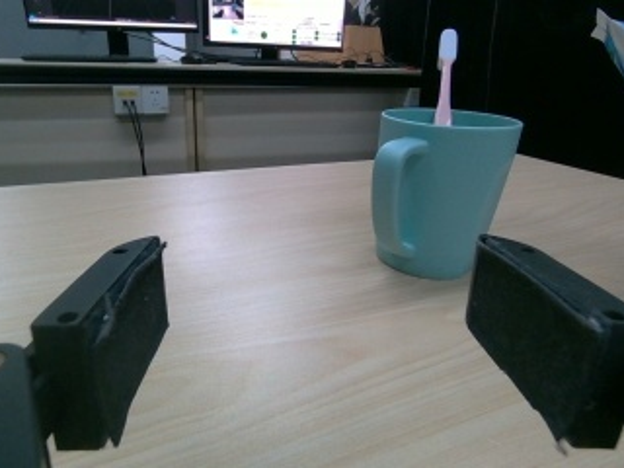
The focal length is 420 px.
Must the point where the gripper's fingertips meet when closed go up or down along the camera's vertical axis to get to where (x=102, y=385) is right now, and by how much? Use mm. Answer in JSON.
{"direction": "down", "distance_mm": 17}

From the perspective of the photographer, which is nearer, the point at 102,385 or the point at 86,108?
the point at 102,385

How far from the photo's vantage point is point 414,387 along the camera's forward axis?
0.194 metres

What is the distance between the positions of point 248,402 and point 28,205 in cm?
31.8

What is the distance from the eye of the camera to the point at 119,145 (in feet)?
4.332

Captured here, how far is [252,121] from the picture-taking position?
5.044 feet

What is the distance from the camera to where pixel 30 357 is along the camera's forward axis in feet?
0.200

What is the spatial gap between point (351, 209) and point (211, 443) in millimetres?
284

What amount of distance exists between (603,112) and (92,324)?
1.327 m

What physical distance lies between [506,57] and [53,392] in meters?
1.511

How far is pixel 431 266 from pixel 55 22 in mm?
1661

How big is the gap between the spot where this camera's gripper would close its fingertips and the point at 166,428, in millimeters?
101

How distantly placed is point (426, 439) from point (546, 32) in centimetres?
136.1

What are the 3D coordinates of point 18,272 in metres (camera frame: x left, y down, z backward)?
(0.192, 0.025, -0.261)

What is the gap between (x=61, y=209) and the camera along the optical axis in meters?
0.363

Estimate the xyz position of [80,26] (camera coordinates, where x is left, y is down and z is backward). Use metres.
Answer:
(0.825, -0.742, -1.438)

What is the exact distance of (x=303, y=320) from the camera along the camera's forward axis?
0.234 m

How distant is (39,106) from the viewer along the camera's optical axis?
117.6cm

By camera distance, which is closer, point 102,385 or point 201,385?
point 102,385

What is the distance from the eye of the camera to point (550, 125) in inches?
48.23

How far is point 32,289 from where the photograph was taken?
24.3 cm

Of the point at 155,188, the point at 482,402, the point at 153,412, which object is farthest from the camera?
the point at 155,188

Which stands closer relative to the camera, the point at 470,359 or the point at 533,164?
the point at 470,359

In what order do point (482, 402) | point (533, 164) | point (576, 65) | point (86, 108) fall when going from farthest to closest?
1. point (86, 108)
2. point (576, 65)
3. point (533, 164)
4. point (482, 402)

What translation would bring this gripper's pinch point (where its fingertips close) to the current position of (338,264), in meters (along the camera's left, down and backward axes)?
(-0.018, 0.014, -0.187)

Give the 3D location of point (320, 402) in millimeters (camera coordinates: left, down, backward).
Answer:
(-3, 72, -181)

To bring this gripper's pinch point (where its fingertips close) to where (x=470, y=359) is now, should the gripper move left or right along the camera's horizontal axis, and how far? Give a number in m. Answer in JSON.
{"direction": "right", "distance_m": 0.078}
